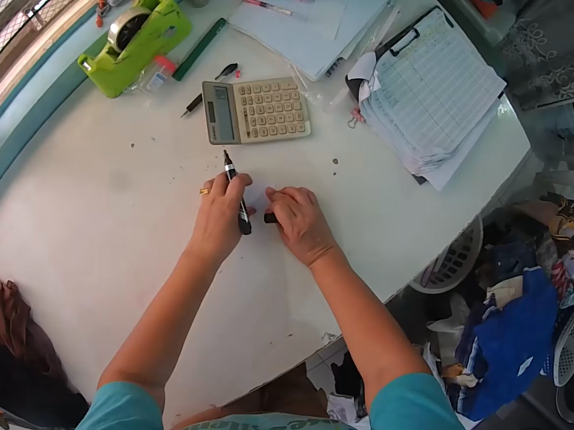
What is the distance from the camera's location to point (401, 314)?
1.30 meters

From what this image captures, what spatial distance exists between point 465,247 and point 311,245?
82.0 centimetres

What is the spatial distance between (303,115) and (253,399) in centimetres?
64.5

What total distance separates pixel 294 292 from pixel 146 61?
1.581ft

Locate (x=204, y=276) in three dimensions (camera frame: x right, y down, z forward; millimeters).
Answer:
(-113, 85, 402)

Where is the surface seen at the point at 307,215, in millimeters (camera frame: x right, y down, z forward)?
(30, 1, 458)

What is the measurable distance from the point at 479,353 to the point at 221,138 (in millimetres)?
1049

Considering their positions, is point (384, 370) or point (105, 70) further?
point (105, 70)

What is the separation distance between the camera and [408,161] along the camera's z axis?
1.676ft

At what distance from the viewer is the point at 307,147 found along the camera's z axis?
1.666 feet

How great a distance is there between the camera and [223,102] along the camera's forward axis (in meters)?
0.47

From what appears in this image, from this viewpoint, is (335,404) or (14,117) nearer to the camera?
(14,117)

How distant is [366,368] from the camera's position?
1.150 ft

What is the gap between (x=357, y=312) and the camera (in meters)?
0.39

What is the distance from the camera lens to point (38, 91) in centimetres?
38.3

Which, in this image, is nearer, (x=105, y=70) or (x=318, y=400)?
(x=105, y=70)

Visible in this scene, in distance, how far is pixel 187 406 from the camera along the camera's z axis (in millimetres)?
528

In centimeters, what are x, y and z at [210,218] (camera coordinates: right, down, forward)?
(-10.8, 0.5, 41.8)

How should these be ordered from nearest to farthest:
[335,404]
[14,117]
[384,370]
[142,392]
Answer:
[142,392] < [384,370] < [14,117] < [335,404]

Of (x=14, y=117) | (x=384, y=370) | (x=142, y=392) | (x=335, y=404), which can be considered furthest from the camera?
(x=335, y=404)

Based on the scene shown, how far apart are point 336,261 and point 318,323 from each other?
0.14 meters

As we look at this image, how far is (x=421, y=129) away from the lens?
513 mm

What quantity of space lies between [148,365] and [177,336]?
0.199ft
